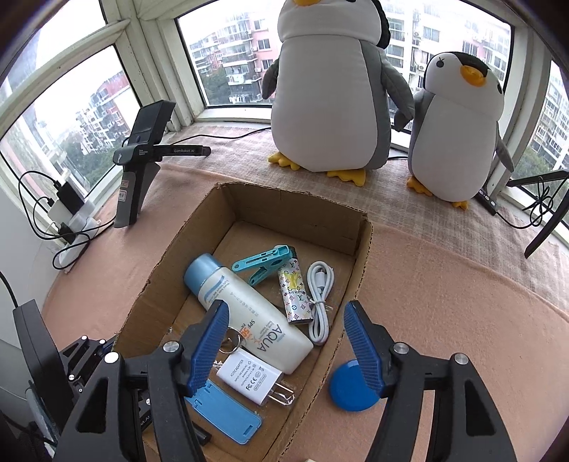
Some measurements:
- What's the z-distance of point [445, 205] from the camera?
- 25.2 centimetres
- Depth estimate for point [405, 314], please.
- 18.9 centimetres
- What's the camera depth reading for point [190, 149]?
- 30.3 centimetres
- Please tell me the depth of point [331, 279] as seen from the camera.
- 19.8 centimetres
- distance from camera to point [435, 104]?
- 16.8 centimetres
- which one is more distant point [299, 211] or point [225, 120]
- point [225, 120]
